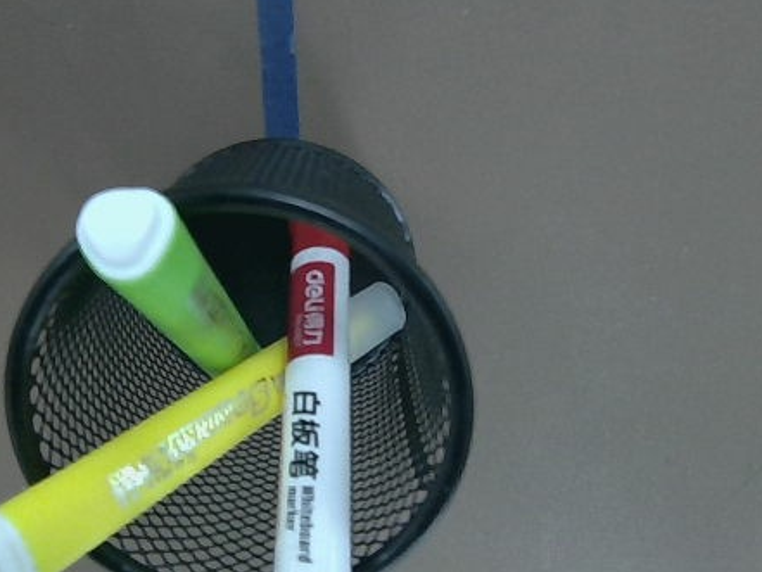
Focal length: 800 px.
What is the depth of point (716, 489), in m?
0.26
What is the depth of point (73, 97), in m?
0.23
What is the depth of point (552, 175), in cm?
23.0
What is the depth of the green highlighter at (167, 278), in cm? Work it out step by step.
True span ≈ 1.5 cm
Endpoints: (128, 303), (203, 257)
Span in the image = √((203 - 128)² + (303 - 257)²) = 88 px
Depth = focal length × true span / span in the image = 800 × 1.5 / 88 = 13.6 cm
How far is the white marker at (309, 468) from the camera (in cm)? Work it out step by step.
True span ≈ 1.3 cm
Endpoints: (280, 467), (349, 470)
Span in the image = √((349 - 280)² + (470 - 467)²) = 69 px
Depth = focal length × true span / span in the image = 800 × 1.3 / 69 = 15.1 cm
